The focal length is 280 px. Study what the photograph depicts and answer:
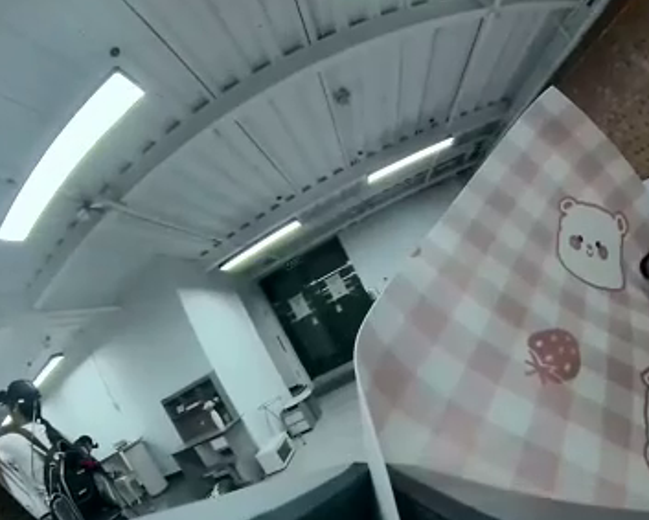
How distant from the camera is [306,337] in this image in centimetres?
449.6

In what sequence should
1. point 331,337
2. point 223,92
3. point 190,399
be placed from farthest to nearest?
point 331,337 → point 190,399 → point 223,92

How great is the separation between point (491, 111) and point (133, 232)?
15.068 feet

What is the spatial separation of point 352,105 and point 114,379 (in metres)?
4.116

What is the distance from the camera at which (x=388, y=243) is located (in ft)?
15.211

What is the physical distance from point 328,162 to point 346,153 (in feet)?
0.804

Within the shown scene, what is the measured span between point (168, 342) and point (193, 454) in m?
1.325

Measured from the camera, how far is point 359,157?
360.5 cm

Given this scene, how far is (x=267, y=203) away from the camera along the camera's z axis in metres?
3.575

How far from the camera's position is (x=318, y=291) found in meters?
4.634

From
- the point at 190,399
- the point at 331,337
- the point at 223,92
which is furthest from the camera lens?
the point at 331,337

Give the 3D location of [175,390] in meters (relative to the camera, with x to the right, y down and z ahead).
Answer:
(-1.790, 1.422, 2.856)

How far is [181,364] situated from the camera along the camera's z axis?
9.535 feet

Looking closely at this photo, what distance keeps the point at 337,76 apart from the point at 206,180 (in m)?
1.465

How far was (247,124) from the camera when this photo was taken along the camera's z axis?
2.319 meters

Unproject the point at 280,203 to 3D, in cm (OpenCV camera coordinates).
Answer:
(-57.1, -74.4, 371.5)

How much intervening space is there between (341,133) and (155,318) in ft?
9.648

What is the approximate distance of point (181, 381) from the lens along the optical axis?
287.0cm

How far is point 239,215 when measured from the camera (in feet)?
11.444

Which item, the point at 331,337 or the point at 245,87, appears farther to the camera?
the point at 331,337

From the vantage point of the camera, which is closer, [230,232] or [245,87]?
[245,87]

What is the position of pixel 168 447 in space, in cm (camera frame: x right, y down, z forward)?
(-203.7, 217.4, 274.8)
